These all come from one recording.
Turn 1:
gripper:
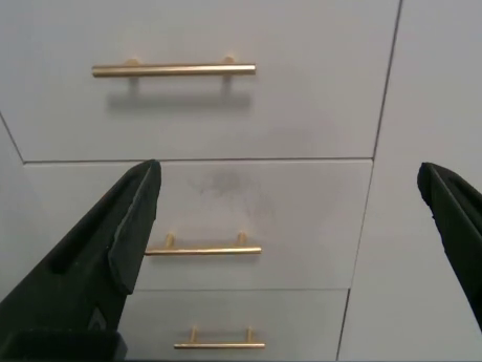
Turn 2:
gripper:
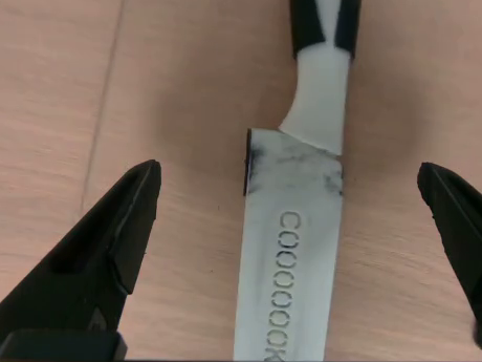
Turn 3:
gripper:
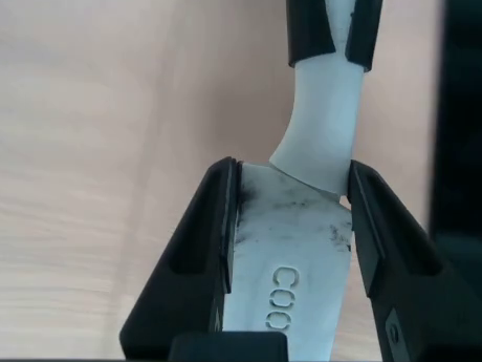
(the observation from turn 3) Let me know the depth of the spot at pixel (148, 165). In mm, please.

It's about 269 millimetres away.

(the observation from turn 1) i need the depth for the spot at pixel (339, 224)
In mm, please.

That's 445 millimetres.

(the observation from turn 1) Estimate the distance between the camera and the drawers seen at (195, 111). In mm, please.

The depth is 361 millimetres.

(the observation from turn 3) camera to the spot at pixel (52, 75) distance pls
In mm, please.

About 291 millimetres from the camera.

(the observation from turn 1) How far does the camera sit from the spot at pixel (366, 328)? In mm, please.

It's roughly 611 millimetres from the lens.

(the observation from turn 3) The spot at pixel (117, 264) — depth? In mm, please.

254 millimetres.

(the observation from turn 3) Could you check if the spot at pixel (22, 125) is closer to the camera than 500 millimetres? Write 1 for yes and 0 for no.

1

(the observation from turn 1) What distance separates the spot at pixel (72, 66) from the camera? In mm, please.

About 339 millimetres from the camera.

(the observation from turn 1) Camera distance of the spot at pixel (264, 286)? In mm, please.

Around 531 millimetres.

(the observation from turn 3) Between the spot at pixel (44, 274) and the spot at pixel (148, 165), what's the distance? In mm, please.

Close to 106 millimetres.

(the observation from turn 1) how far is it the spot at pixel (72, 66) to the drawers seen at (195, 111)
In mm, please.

About 123 millimetres apart.

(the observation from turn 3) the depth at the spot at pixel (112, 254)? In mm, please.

Looks like 256 millimetres.

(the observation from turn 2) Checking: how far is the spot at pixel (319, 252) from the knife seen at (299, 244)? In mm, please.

It comes to 11 millimetres.

